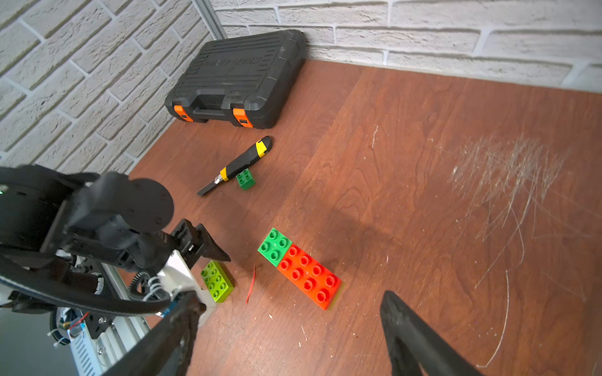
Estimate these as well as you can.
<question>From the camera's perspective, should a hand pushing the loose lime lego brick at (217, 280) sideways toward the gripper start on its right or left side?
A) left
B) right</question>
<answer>A</answer>
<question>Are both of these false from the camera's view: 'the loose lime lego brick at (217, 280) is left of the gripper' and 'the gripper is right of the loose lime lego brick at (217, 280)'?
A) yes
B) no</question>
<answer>B</answer>
